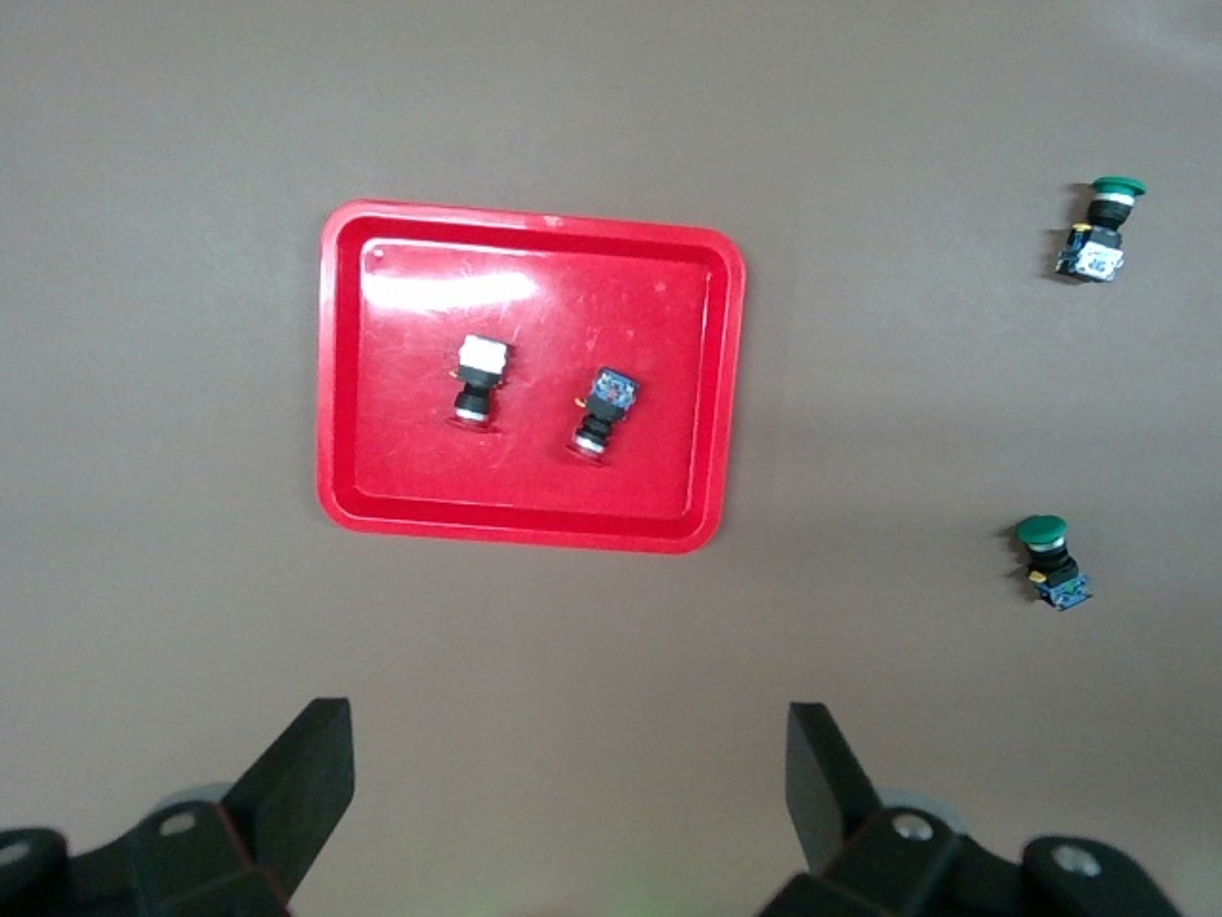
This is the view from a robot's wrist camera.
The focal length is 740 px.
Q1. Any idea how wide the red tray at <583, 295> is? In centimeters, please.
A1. 33.3

